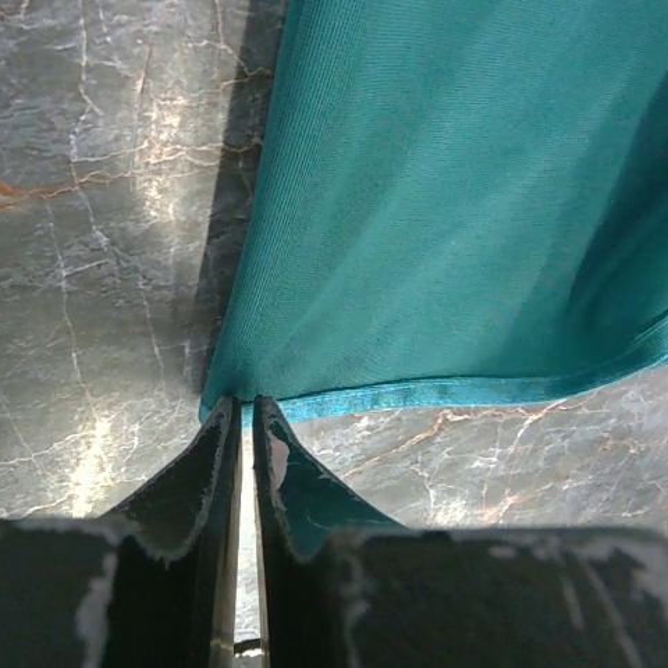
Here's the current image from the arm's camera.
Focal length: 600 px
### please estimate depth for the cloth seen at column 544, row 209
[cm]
17.2

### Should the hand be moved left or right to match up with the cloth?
right

